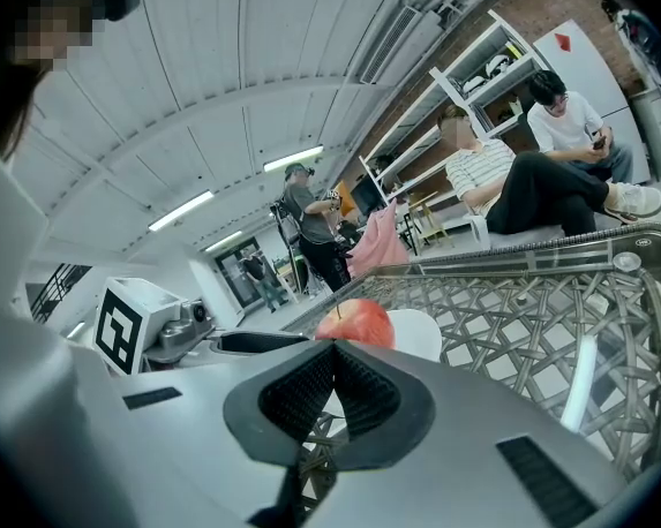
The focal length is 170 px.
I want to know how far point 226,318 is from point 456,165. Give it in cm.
549.3 centimetres
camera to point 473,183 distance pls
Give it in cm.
75.9 centimetres
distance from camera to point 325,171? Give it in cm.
491.2 centimetres
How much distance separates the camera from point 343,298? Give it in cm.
46.4 centimetres
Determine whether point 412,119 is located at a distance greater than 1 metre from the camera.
yes
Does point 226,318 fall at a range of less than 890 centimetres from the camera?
yes
